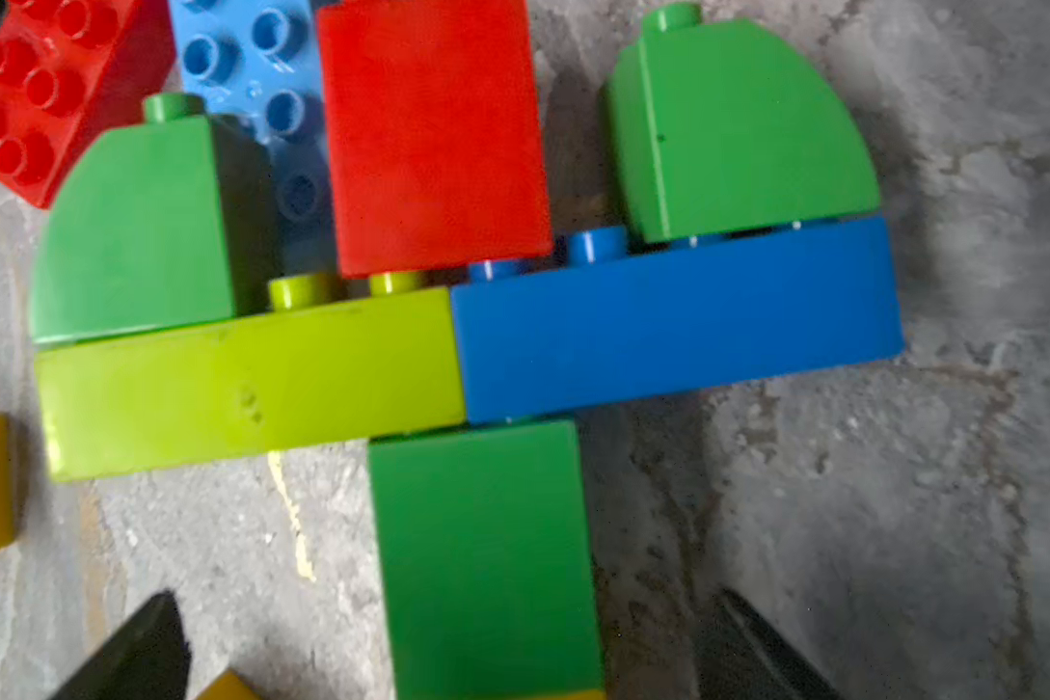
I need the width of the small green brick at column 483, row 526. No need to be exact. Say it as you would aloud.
three centimetres
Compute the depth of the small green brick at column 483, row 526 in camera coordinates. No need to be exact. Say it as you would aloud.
ten centimetres
